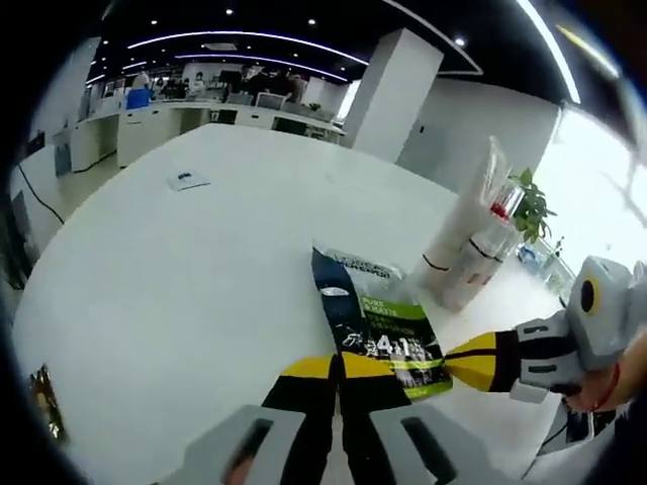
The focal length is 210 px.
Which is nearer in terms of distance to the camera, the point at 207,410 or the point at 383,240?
the point at 207,410

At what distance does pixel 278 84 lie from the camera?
9.253 ft

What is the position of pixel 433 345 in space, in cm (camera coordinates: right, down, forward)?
(8.6, 7.7, 15.7)

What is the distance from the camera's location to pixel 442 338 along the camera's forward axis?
183 mm

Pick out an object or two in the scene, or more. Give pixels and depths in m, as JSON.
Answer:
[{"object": "white desk", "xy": [182, 273], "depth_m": 0.144}, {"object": "sachet", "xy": [379, 325], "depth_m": 0.149}]

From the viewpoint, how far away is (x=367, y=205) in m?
0.387

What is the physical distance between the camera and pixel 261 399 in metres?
0.099

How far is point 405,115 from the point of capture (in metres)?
2.240

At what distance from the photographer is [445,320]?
0.676 feet

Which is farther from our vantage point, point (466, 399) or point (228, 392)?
point (466, 399)

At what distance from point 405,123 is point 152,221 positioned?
2.988 m

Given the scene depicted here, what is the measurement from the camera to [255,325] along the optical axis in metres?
0.137

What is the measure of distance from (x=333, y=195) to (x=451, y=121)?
3232 mm

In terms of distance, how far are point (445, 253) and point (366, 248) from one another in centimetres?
9.9

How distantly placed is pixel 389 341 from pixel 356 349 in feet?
0.094

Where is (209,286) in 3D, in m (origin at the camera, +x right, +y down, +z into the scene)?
(-0.097, 0.025, 0.147)

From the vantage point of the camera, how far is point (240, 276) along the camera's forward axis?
0.546 ft

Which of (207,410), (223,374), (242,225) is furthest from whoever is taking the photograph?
(242,225)
